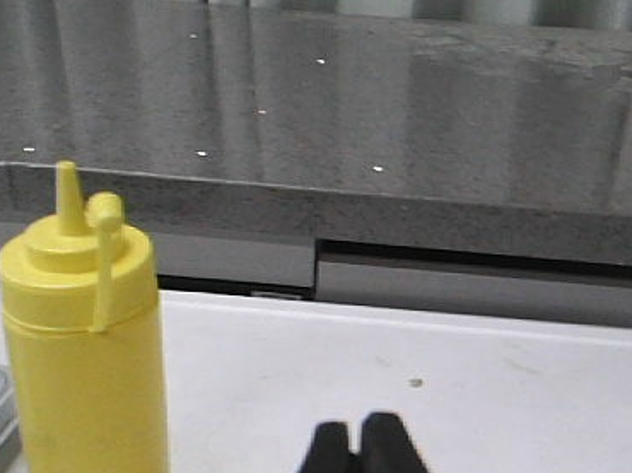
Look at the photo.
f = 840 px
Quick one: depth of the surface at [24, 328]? 331 mm
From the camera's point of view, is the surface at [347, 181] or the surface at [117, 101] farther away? the surface at [117, 101]
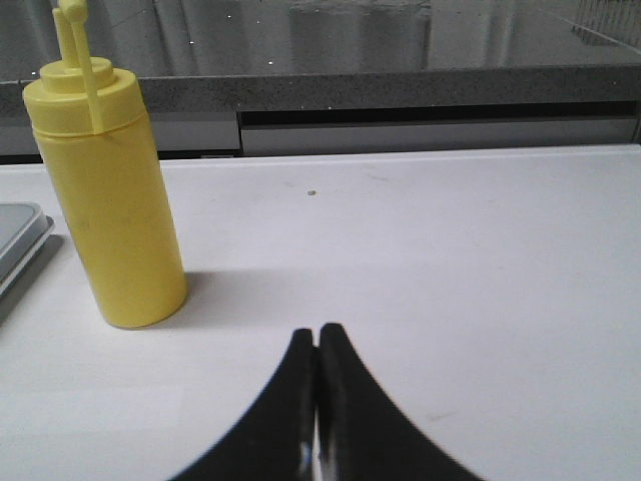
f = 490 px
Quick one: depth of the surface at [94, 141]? 268 mm
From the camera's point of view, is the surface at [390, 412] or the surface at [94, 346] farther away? the surface at [94, 346]
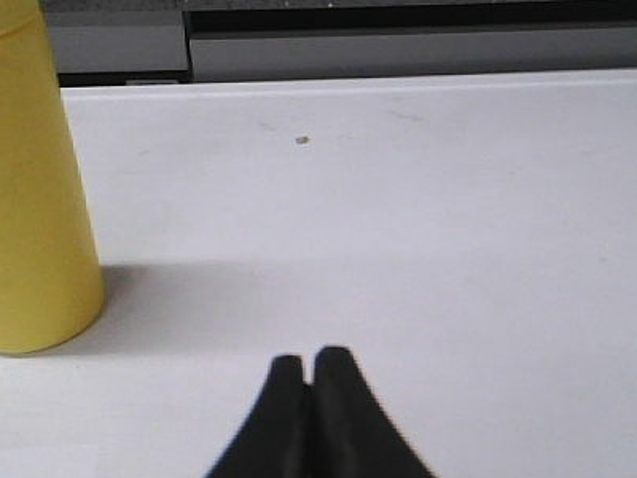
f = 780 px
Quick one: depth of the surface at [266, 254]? 404 mm
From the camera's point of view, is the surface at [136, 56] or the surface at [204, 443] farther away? the surface at [136, 56]
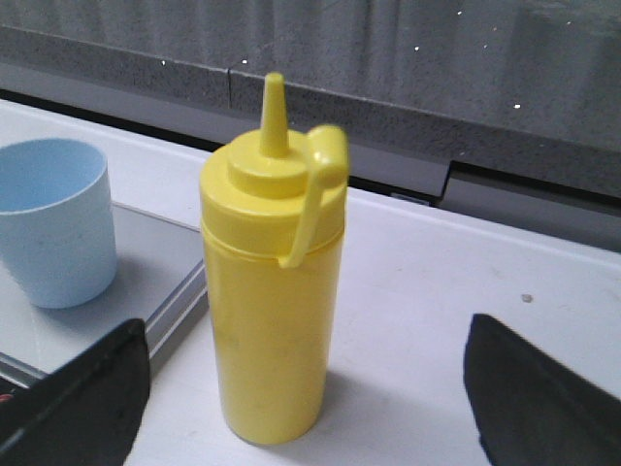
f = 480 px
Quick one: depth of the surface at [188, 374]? 306 mm
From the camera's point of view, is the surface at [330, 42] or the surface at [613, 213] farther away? the surface at [330, 42]
